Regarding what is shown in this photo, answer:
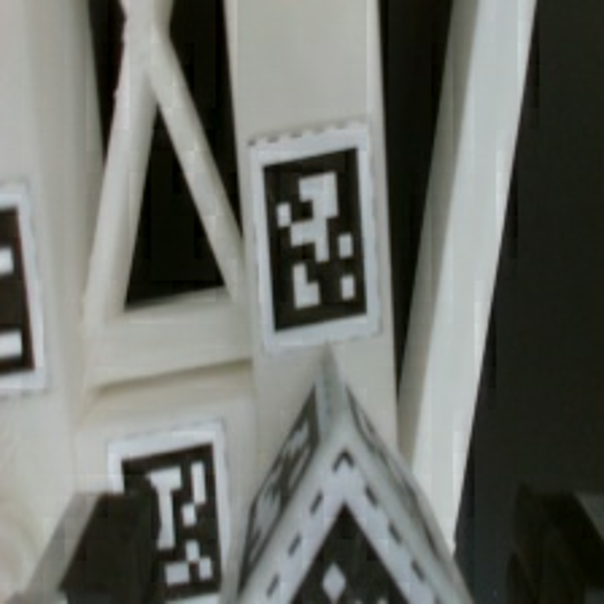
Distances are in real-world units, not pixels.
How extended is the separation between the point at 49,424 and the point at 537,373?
0.609 ft

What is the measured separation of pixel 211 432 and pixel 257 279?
0.068ft

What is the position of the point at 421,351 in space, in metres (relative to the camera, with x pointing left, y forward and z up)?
(-0.045, 0.165, -0.012)

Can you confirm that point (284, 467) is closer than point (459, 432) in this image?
Yes

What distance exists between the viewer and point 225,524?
3.58 inches

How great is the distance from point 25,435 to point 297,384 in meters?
0.06

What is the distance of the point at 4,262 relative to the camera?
8.4 cm

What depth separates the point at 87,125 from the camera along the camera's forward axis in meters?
0.10

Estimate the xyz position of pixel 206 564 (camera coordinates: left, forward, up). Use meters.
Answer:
(0.021, 0.092, -0.032)

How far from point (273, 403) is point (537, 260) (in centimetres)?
14.5

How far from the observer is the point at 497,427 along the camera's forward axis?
0.629 ft

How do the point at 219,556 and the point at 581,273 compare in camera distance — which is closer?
the point at 219,556

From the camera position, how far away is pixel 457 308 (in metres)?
0.16

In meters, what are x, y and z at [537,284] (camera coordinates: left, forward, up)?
(-0.100, 0.185, 0.003)

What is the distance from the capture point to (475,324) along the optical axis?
6.19 inches

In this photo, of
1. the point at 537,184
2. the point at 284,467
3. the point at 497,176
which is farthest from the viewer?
the point at 537,184

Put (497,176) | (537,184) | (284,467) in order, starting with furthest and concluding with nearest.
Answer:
(537,184) → (497,176) → (284,467)

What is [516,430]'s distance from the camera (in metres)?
0.19

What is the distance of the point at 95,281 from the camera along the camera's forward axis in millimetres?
94

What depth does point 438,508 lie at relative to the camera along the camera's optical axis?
0.537 feet

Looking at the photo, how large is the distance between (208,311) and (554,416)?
16.7cm

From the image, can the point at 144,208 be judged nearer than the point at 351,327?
No

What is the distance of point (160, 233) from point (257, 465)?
0.378 ft
